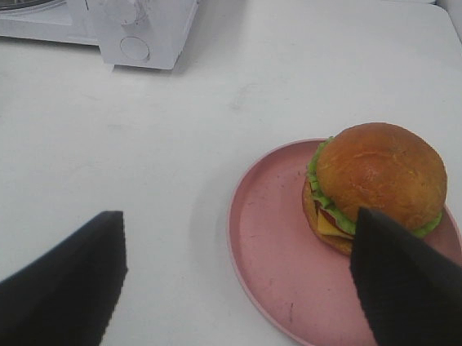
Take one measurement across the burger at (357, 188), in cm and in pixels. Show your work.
Real size ≈ 12.3 cm
Edge pixels: (302, 202), (445, 168)
Size in pixels = √((445 − 302)² + (202 − 168)²) = 147 px
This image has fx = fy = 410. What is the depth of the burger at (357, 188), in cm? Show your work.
Distance from the camera = focal length × real size ÷ size in pixels = 410 × 12.3 ÷ 147 = 34.3 cm
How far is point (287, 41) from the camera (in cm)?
60.5
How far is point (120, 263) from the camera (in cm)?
11.4
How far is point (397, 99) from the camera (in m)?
0.525
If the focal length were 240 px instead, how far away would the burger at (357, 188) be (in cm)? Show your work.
Distance from the camera = focal length × real size ÷ size in pixels = 240 × 12.3 ÷ 147 = 20.1 cm
